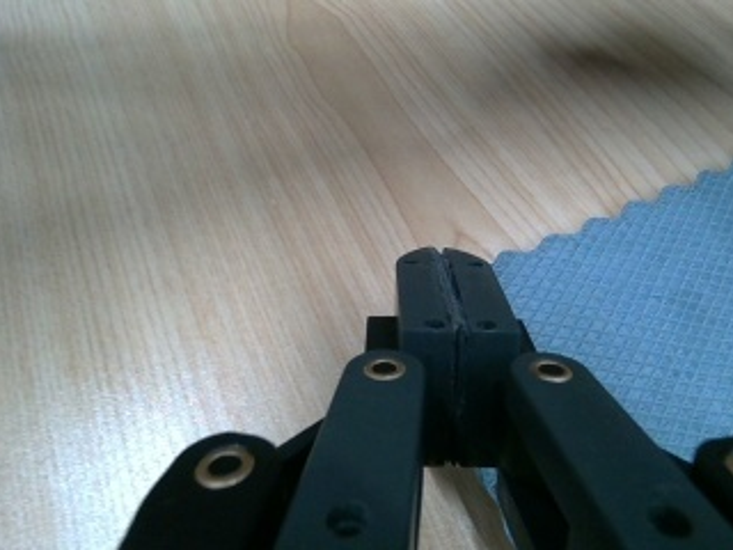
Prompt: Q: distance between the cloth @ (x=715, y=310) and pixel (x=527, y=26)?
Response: 12.9 cm

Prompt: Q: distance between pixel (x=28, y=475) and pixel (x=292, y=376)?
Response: 5.6 cm

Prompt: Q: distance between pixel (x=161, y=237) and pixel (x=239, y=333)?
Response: 3.7 cm

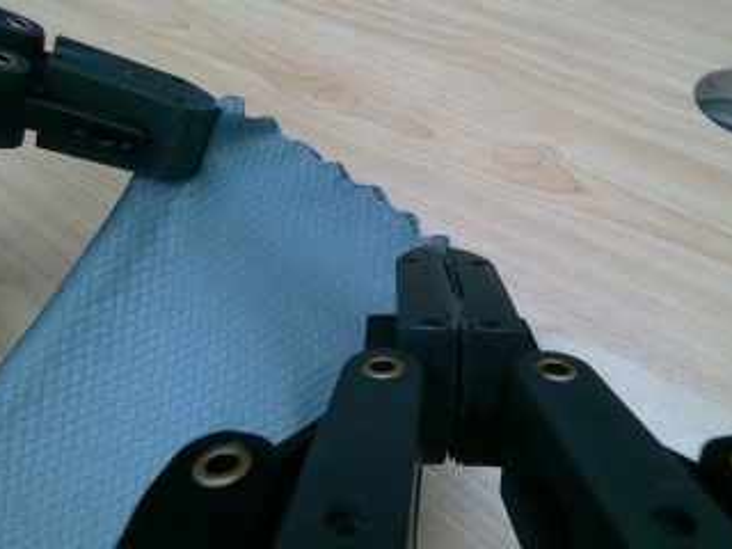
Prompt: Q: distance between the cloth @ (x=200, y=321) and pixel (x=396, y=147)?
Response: 13.1 cm

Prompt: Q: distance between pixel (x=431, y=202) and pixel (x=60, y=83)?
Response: 12.6 cm

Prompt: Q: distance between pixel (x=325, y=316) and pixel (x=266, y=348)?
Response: 1.5 cm

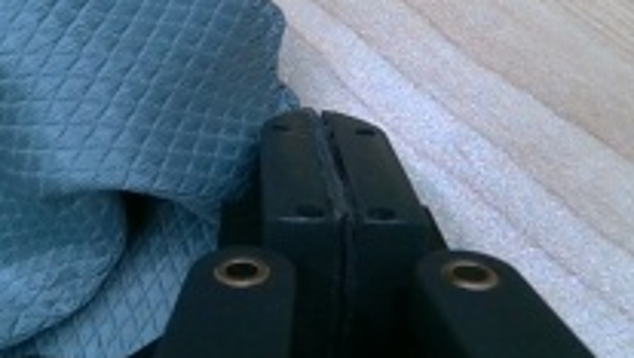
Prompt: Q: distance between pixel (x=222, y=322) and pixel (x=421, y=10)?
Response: 8.7 cm

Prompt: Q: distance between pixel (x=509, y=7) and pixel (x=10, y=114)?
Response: 9.4 cm

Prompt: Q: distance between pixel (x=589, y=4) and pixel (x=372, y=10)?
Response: 4.1 cm

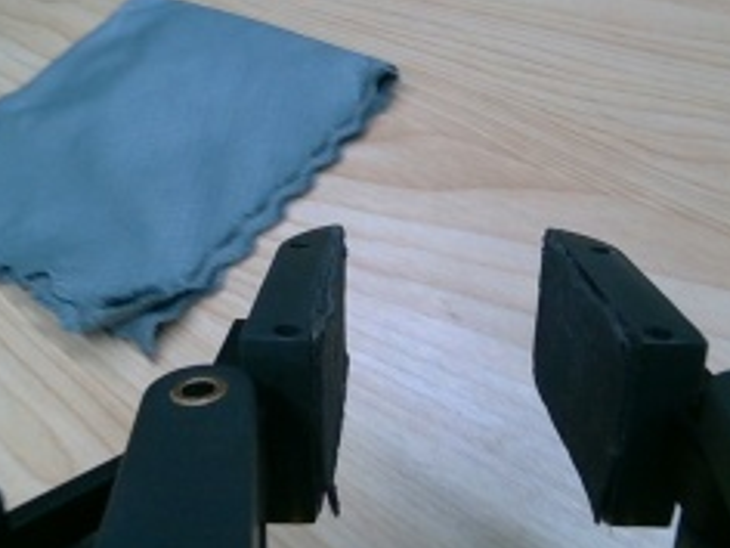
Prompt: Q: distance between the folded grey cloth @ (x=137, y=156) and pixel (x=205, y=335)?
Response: 7.5 cm

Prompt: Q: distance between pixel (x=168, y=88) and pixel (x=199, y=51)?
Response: 2.1 cm

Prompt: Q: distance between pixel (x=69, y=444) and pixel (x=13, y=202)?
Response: 8.8 cm

